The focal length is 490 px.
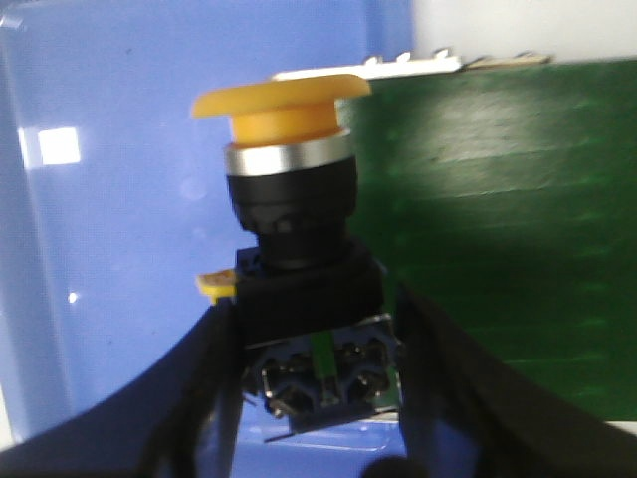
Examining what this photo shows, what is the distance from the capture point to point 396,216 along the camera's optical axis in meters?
0.197

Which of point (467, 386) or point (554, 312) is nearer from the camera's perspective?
point (467, 386)

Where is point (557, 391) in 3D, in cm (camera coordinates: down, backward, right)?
(7.0, -20.0, 9.6)

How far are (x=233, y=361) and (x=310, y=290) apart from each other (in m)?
0.029

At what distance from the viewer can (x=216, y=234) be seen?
0.278m

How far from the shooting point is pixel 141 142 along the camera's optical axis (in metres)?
0.277

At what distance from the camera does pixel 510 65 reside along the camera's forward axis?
18.0 cm

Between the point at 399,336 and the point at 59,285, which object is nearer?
the point at 399,336

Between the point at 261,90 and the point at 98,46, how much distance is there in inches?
8.33

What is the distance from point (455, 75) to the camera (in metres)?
0.181

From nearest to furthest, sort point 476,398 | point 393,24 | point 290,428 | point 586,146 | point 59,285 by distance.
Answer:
point 476,398, point 290,428, point 586,146, point 393,24, point 59,285

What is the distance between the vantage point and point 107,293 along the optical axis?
0.963ft

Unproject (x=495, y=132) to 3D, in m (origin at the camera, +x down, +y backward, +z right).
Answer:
(-0.032, -0.183, 0.065)

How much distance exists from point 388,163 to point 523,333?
86 millimetres

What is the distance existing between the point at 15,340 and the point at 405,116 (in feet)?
0.814

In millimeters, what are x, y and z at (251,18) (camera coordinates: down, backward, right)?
(-100, -245, -34)

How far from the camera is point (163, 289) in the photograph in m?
0.289

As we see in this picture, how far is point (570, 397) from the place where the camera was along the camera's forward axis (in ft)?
0.654

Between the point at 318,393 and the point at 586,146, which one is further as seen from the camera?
the point at 586,146

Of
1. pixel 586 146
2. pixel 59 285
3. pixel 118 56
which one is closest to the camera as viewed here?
pixel 586 146

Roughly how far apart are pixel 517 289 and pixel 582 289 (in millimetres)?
23

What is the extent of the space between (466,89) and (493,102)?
0.011m

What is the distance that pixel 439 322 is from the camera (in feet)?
0.311
